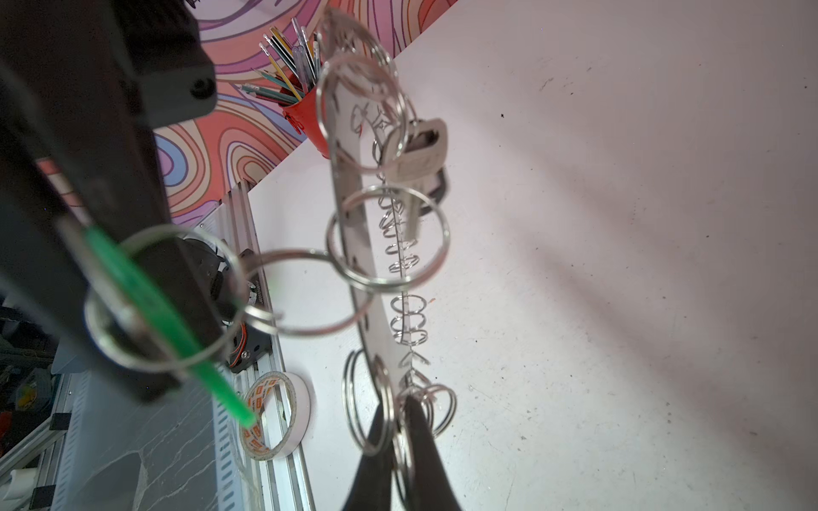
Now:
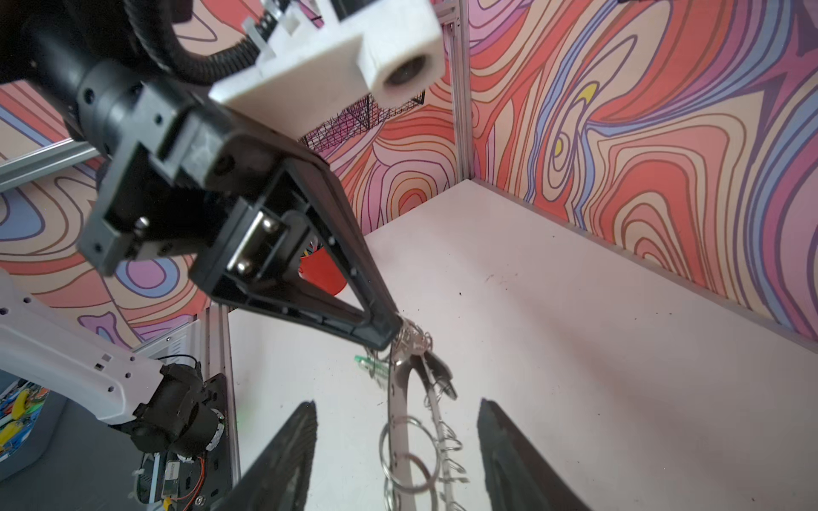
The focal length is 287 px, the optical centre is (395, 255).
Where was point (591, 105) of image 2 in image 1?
out of view
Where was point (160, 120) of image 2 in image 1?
out of view
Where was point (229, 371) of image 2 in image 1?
[256, 247]
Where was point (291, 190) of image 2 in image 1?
moved
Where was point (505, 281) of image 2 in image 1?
[570, 83]
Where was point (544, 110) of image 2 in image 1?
out of view
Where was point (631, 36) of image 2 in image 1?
out of view
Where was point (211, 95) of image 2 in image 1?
out of view
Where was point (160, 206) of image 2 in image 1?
moved
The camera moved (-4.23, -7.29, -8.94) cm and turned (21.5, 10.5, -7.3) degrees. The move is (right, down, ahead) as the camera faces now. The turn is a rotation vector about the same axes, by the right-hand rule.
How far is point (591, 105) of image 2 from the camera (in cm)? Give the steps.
Match in image 1: out of view, so can't triangulate
Depth ≈ 50.5 cm
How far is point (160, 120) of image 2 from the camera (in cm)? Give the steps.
Match in image 1: out of view, so can't triangulate
Depth ≈ 9.3 cm
